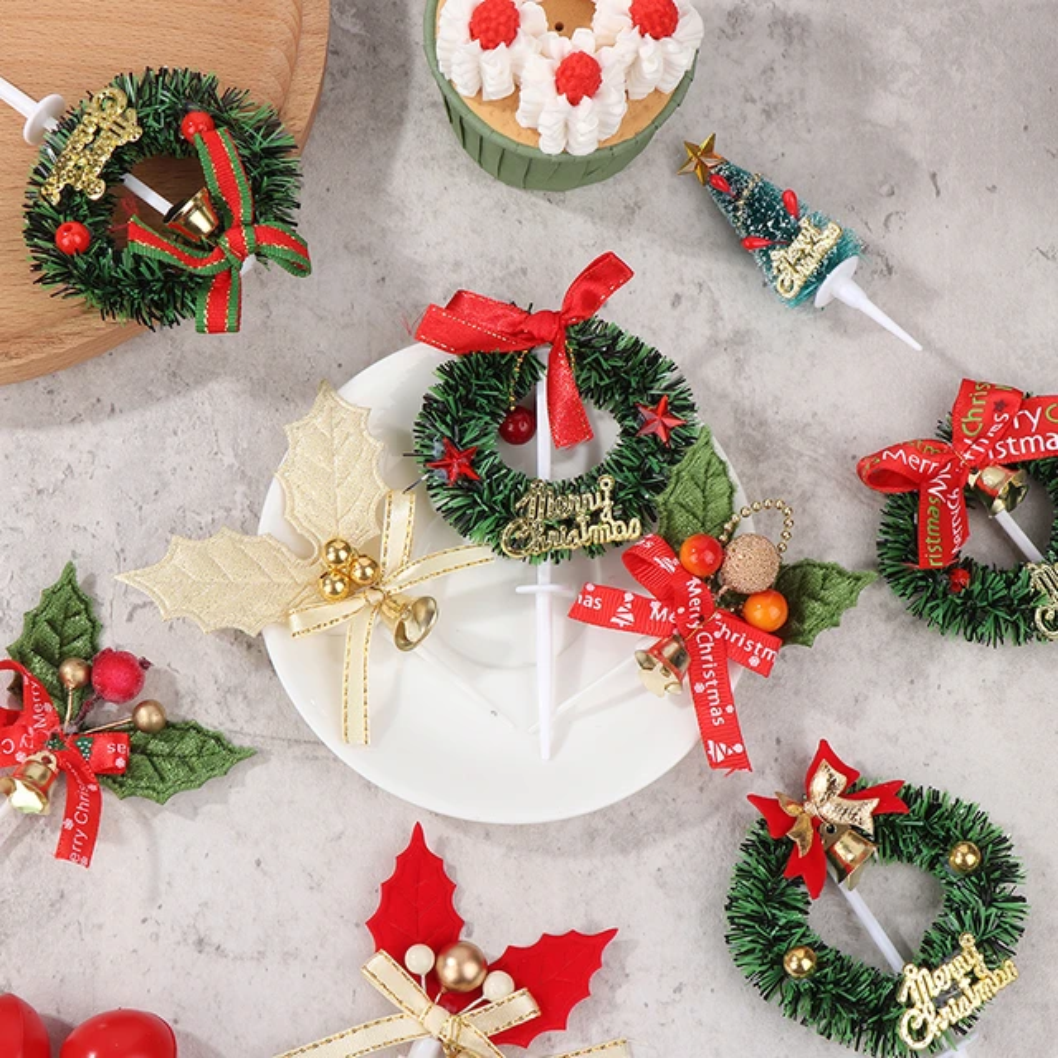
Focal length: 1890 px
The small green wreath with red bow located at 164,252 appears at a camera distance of forty-three centimetres.
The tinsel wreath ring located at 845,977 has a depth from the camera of forty-six centimetres.
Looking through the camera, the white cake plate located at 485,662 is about forty-eight centimetres away.
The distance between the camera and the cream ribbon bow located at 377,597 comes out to forty-five centimetres.
